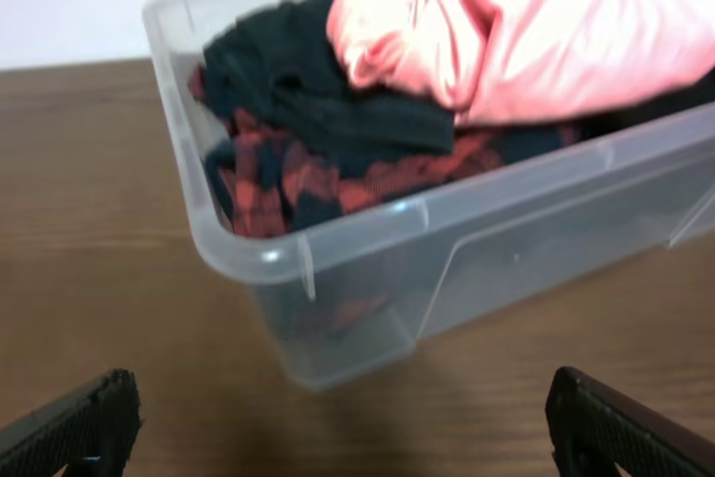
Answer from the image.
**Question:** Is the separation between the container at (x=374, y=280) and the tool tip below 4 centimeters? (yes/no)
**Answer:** No.

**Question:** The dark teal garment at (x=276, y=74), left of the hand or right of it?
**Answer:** Left.

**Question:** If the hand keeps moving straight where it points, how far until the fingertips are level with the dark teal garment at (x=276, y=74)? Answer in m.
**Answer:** 0.169 meters.

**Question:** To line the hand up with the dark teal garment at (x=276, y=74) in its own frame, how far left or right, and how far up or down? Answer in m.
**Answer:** Left by 0.030 meters and up by 0.051 meters.

